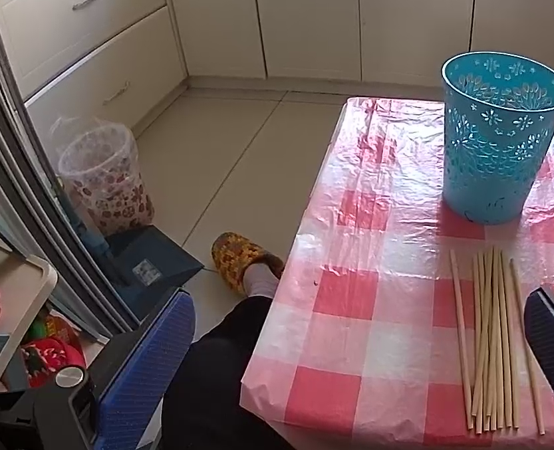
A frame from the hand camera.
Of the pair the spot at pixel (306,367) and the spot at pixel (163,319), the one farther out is the spot at pixel (306,367).
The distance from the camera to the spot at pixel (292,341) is 0.35m.
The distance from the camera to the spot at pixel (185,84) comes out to 1.63m.
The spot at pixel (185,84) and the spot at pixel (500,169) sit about 1.52m from each other.
